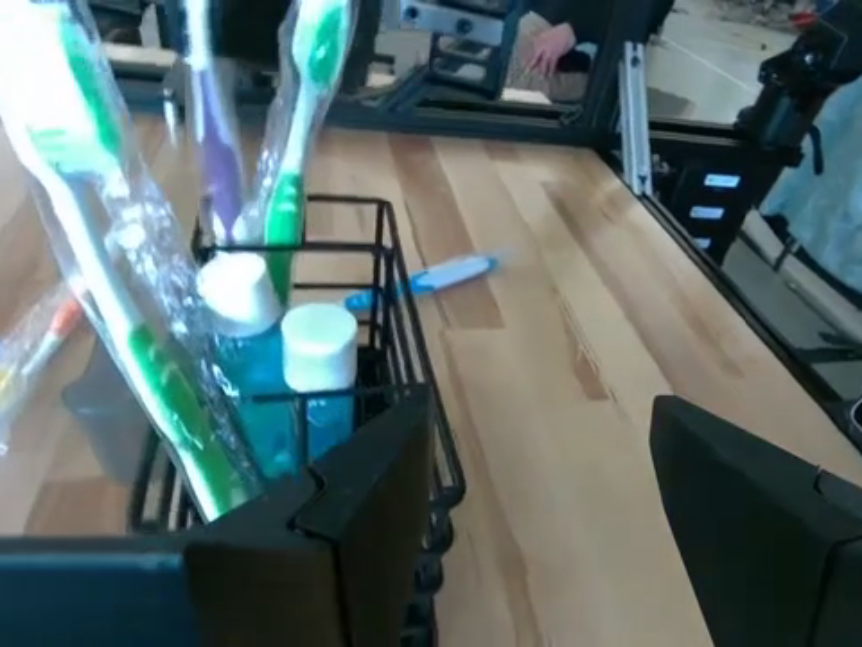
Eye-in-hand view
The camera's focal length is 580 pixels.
1. Viewed in portrait after an anticlockwise quarter-turn, does the small blue bottle near [237, 293] lie toward the bottom or top?
A) top
B) bottom
B
2. Sorting detections by x ascending, would the small blue bottle near [237, 293] come before or after an object sitting exactly at the image centre?
A) before
B) after
A
